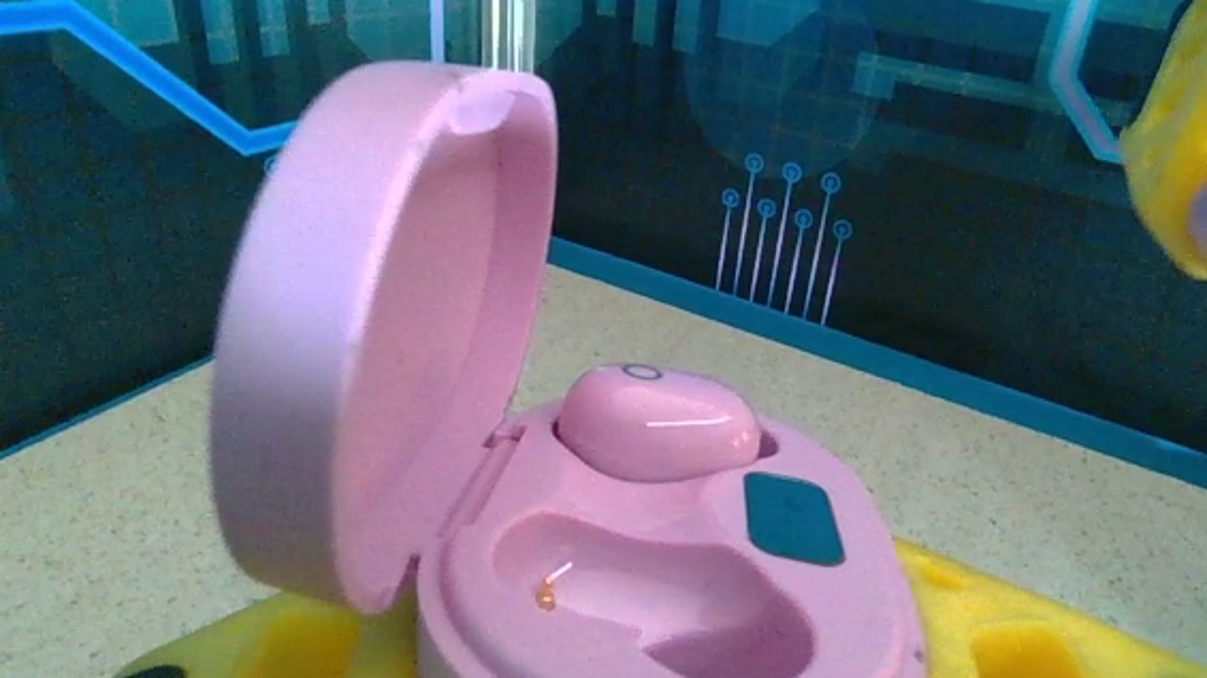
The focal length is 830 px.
[request] Estimate the distance between the camera and the pink-lilac charging case. Give it in cm.
[reply] 6.3
[request] Calculate the distance from the pink earbud at 640,423 to the pink-lilac charging case at 702,664. Give it in cm.
[reply] 2.4
[request] How long is the pink earbud in actual size, in cm?
[reply] 2.0
